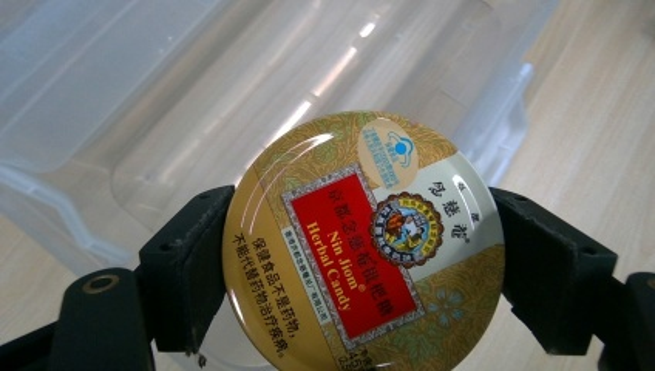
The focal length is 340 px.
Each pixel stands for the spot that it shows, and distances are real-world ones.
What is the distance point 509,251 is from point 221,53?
254 mm

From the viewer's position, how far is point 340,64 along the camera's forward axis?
26.6 centimetres

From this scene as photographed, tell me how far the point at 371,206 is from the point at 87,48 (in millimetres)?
295

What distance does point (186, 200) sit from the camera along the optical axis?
238 mm

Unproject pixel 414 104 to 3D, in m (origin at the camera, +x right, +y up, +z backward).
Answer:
(0.067, 0.063, -0.259)

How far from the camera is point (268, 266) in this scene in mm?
78

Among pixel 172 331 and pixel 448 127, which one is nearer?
pixel 172 331

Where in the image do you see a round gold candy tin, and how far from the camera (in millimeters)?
(362, 243), 78 millimeters

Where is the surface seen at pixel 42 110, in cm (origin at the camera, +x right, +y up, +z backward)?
(-21.5, 5.7, -25.1)

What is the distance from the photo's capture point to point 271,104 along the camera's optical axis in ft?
0.840

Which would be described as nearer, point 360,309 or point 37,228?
point 360,309

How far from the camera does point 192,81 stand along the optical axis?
0.850 ft

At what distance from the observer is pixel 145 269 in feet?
0.214

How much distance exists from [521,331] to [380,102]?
188 millimetres

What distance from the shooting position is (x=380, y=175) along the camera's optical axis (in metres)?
0.080

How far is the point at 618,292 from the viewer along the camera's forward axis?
6.3 centimetres

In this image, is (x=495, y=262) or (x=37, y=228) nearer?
(x=495, y=262)
